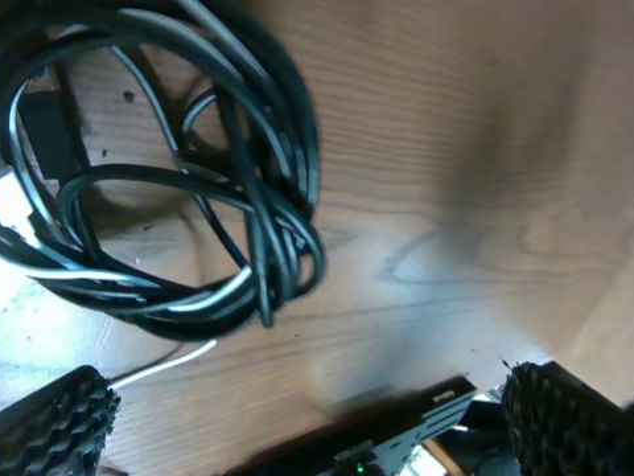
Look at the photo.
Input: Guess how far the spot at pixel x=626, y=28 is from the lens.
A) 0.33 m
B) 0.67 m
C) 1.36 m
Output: A) 0.33 m
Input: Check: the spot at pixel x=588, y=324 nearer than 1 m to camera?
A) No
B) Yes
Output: B) Yes
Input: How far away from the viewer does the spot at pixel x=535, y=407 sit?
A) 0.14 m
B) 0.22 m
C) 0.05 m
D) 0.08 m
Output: D) 0.08 m
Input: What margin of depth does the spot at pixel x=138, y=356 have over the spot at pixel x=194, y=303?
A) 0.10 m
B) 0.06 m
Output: B) 0.06 m
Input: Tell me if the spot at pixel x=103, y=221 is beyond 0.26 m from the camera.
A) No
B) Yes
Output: A) No
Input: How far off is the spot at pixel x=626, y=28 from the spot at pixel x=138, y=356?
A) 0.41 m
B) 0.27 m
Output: A) 0.41 m
